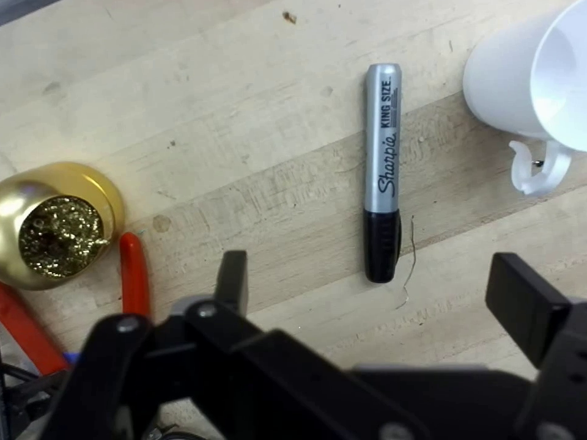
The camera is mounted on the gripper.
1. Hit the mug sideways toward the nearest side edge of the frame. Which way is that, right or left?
right
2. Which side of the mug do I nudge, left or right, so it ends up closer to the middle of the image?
right
